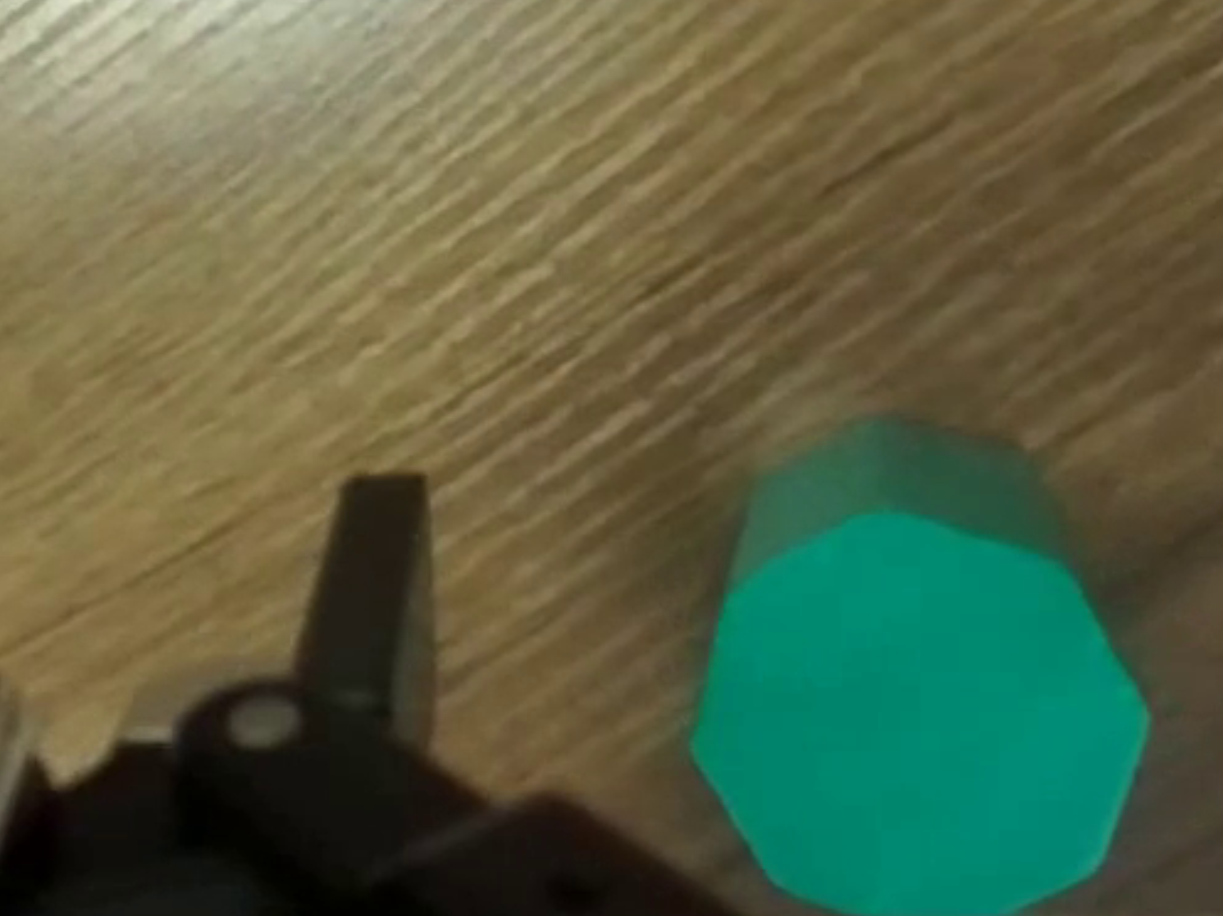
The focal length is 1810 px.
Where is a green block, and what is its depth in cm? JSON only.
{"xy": [928, 722], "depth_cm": 16.3}
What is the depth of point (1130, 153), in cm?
19.2
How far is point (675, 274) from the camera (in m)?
0.201
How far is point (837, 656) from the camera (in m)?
0.163
